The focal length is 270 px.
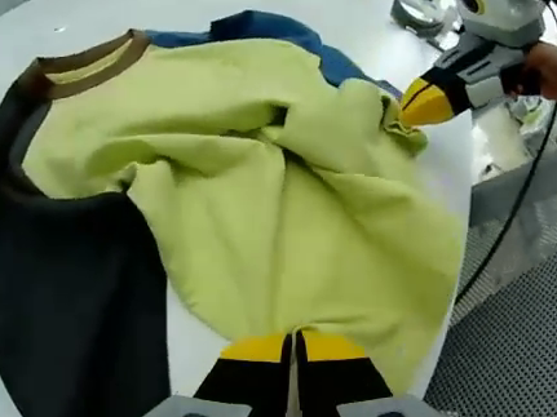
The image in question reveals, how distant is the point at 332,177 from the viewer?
6.33 inches

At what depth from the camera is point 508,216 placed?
0.21 m

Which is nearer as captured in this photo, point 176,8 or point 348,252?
point 348,252

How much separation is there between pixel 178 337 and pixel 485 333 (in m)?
0.28

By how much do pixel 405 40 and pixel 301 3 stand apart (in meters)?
0.26

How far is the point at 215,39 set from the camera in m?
0.26

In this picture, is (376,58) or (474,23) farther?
(376,58)

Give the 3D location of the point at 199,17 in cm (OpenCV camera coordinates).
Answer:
(-11.6, -27.5, 31.3)

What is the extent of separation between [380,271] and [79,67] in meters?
0.31

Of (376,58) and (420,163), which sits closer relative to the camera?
(420,163)

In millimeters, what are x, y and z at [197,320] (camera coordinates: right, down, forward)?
(-39, 53, 119)

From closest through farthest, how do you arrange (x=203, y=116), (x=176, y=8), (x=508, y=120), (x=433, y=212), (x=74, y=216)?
1. (x=74, y=216)
2. (x=433, y=212)
3. (x=203, y=116)
4. (x=176, y=8)
5. (x=508, y=120)

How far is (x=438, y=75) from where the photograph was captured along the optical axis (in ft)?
0.62

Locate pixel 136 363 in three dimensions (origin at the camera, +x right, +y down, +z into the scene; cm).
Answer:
(-6.5, 7.0, 9.8)

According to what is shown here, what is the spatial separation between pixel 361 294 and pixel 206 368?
0.09 meters

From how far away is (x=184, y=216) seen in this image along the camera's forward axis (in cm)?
14.1

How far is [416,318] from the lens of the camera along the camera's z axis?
130mm

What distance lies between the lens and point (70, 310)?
0.325ft

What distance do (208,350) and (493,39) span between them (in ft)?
1.01

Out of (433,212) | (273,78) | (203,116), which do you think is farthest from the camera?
(273,78)

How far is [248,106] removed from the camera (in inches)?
6.68

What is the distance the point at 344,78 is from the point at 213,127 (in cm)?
17.7

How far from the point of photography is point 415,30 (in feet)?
2.02
